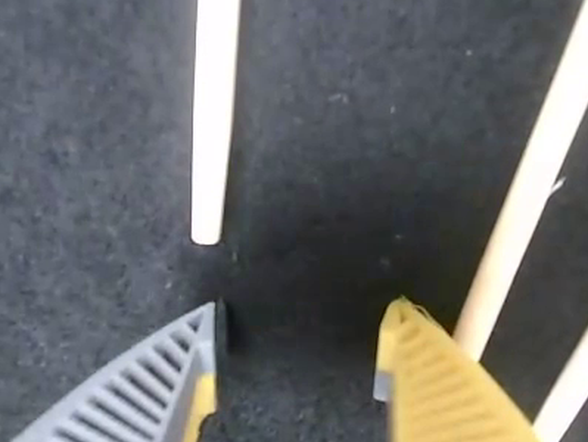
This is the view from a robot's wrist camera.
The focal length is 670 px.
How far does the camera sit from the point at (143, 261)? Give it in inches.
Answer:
4.4 in
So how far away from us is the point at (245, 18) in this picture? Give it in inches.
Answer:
3.9 in
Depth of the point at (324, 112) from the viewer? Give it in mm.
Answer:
104 mm
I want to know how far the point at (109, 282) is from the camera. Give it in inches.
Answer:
4.5 in
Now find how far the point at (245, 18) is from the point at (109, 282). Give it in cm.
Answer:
5.0 cm
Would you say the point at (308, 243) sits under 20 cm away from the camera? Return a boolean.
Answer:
true
